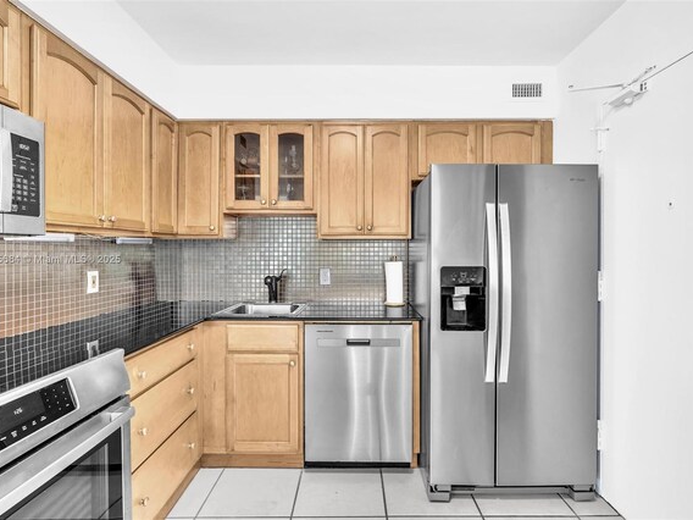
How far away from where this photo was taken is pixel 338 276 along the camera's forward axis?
327 cm

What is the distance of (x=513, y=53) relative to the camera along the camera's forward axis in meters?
2.71

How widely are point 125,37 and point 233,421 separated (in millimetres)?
2235

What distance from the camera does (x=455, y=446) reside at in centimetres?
232

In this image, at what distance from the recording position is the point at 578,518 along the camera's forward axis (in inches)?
85.1

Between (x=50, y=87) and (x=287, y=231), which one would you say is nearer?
(x=50, y=87)

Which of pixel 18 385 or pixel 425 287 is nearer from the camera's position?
pixel 18 385

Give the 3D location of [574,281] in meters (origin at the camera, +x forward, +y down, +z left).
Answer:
(2.28, 0.11, -1.20)

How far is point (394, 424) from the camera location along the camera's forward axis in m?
2.60

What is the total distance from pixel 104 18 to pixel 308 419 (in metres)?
2.34

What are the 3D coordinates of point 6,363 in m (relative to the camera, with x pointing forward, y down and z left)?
(1.60, 0.37, 1.22)

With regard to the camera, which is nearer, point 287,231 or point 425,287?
point 425,287

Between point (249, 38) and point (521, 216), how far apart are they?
6.14 ft

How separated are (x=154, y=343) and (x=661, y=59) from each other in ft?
8.51

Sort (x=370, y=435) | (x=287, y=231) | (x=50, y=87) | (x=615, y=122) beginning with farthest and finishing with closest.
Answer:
(x=287, y=231)
(x=370, y=435)
(x=615, y=122)
(x=50, y=87)

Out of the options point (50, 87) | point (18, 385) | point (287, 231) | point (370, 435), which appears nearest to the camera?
point (18, 385)

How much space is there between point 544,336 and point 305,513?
5.05 ft

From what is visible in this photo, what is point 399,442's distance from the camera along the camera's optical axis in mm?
2599

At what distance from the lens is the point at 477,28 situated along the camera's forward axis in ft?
7.99

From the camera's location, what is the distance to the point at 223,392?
8.87ft

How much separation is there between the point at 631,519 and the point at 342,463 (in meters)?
1.50

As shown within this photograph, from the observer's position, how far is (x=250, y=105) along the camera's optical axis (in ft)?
9.68

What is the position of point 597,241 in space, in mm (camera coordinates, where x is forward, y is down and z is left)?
(2284, -100, -1330)
